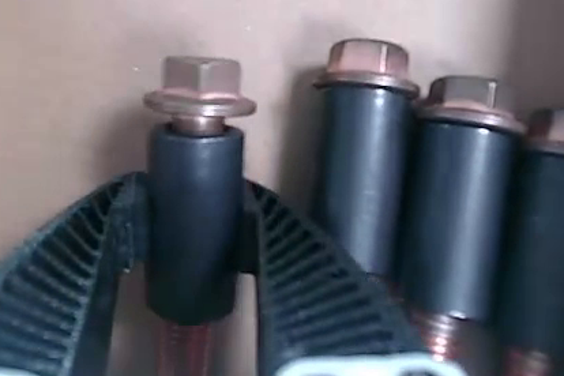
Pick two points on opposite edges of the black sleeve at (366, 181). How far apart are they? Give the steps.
Physical size ≈ 1.6 cm
Edge pixels: (316, 178), (404, 184)
Size in pixels = √((404 − 316)² + (184 − 178)²) = 88 px
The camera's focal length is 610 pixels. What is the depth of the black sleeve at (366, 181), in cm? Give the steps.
Depth = focal length × physical size / size in pixels = 610 × 1.6 / 88 = 11.1 cm
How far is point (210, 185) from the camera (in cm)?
11.4
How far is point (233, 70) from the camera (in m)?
0.12
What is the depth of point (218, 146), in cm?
11.3
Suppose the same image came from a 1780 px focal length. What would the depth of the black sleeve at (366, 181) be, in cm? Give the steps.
Depth = focal length × physical size / size in pixels = 1780 × 1.6 / 88 = 32.4 cm
